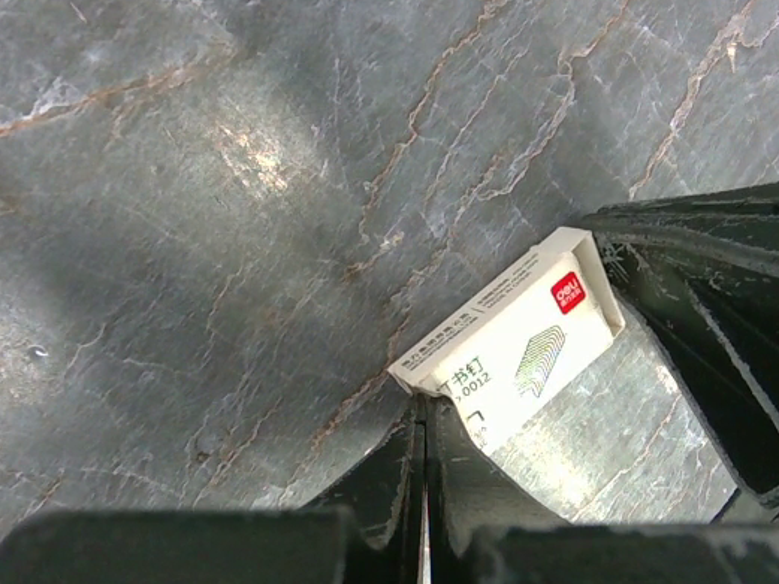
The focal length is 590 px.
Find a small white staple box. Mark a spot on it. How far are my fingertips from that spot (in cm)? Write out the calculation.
Where the fingertips would meet: pixel (425, 412), depth ≈ 14.9 cm
Small white staple box: pixel (539, 324), depth ≈ 14.5 cm
Ahead = object depth - fingertip depth = 14.5 - 14.9 = -0.4 cm
Right of the fingertips ≈ 2.8 cm
Down from the fingertips ≈ -2.2 cm
Total distance = sqrt(ahead^2 + right^2 + down^2) = sqrt((-0.4)^2 + 2.8^2 + (-2.2)^2) = 3.6 cm
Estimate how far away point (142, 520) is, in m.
0.03
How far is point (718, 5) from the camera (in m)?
0.17
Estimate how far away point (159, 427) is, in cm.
12.2
